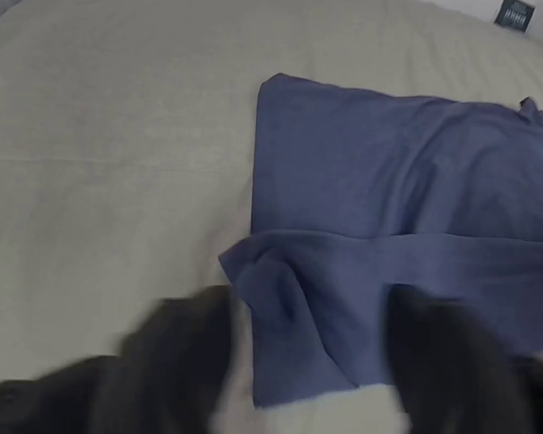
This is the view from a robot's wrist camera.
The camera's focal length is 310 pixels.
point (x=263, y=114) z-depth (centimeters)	33.8
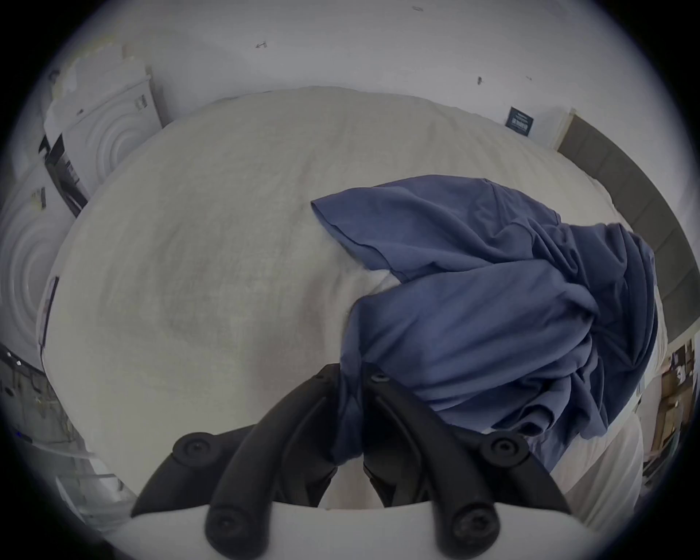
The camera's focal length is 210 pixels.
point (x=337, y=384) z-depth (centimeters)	8.6
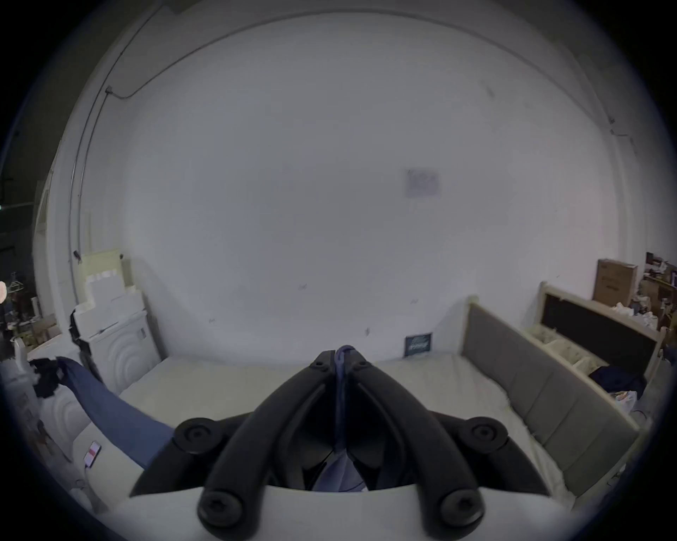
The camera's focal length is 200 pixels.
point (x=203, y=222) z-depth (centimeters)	103.7
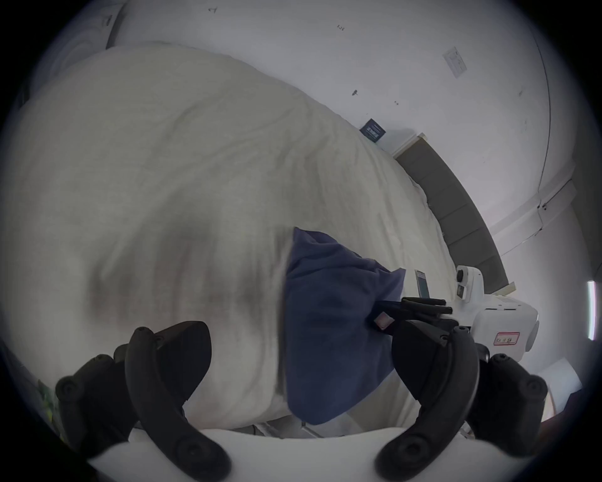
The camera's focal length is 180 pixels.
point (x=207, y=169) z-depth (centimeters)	18.4
